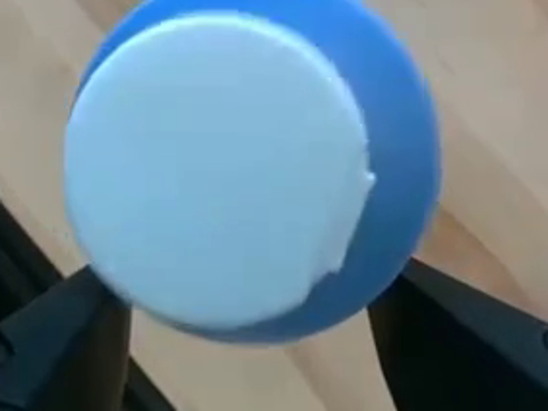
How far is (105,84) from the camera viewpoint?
0.065 metres

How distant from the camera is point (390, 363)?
0.332 ft

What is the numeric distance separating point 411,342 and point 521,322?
1.7cm

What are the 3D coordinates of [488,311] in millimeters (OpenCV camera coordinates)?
(27, 13, 84)

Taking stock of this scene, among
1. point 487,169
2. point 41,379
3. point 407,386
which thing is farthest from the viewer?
point 487,169

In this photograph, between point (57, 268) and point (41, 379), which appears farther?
point (57, 268)

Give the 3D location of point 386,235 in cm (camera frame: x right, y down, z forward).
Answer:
(1.2, 0.3, 7.3)

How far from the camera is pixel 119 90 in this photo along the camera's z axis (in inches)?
2.57

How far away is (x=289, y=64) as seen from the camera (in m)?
0.063

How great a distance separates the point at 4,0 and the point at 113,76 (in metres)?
0.179

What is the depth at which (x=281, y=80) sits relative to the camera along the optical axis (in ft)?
0.209

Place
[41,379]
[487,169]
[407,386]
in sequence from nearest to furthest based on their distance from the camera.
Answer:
[41,379] → [407,386] → [487,169]

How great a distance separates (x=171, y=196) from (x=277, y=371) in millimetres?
168

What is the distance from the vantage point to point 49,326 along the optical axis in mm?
74

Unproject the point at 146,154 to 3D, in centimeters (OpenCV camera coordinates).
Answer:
(-1.4, -0.6, 6.6)

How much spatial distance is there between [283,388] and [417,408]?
0.137m

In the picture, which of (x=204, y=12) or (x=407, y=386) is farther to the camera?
(x=407, y=386)

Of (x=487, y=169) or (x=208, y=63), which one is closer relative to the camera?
(x=208, y=63)

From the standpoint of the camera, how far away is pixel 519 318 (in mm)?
82

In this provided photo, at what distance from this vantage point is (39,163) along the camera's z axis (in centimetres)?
22.1

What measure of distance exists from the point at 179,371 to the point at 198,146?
0.176m

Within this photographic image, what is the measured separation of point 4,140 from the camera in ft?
0.723
